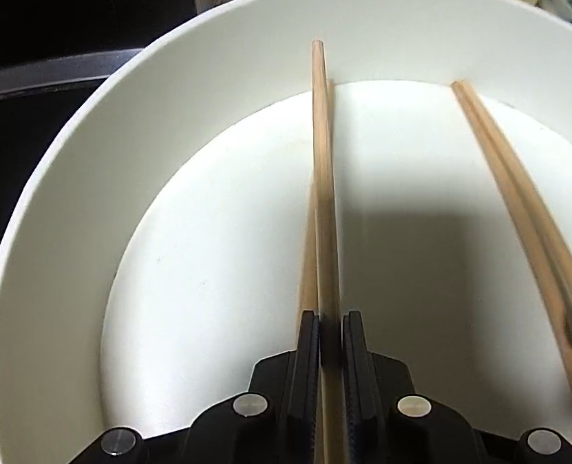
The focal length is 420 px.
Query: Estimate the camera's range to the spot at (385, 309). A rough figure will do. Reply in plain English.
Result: I'd say 153 millimeters.
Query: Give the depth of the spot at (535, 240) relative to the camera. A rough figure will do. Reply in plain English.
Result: The depth is 160 millimeters.
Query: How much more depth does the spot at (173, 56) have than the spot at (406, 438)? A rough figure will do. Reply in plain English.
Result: Approximately 70 millimeters.
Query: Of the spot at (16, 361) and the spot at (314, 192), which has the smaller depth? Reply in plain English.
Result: The spot at (16, 361), I think.
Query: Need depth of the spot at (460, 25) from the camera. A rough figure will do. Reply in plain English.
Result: Depth: 166 millimeters.
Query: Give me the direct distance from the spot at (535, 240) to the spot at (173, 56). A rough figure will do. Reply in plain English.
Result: It's about 165 millimeters.
